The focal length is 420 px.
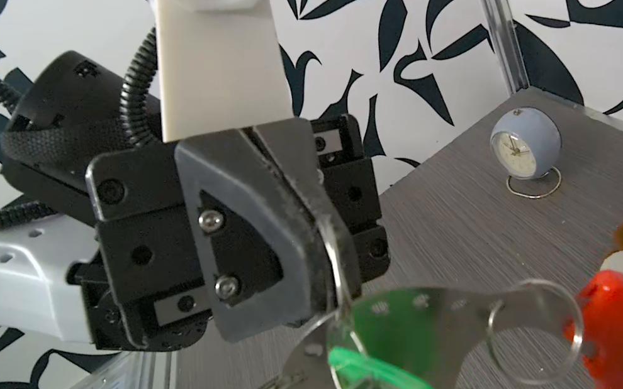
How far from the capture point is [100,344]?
0.28 m

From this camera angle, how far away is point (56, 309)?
0.903 ft

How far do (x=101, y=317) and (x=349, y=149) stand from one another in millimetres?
176

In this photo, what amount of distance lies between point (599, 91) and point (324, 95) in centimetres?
43.4

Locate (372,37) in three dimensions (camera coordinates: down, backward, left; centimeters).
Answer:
(-24.1, -67.5, -10.0)

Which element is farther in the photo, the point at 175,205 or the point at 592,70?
the point at 592,70

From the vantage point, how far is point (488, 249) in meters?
0.51

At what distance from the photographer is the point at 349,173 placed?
7.41 inches

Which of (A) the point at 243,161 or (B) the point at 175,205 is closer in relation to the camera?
(A) the point at 243,161

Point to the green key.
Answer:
(386, 379)

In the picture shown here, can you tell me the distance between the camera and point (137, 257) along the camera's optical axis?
0.16m

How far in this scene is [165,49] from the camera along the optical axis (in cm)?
14.6

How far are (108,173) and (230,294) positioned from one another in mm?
54

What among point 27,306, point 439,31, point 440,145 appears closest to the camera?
point 27,306

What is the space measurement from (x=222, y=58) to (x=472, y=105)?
71.1cm

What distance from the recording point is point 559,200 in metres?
0.49

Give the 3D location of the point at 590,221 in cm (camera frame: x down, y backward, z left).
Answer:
(3.2, -44.8, -33.0)

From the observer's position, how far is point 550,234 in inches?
18.55
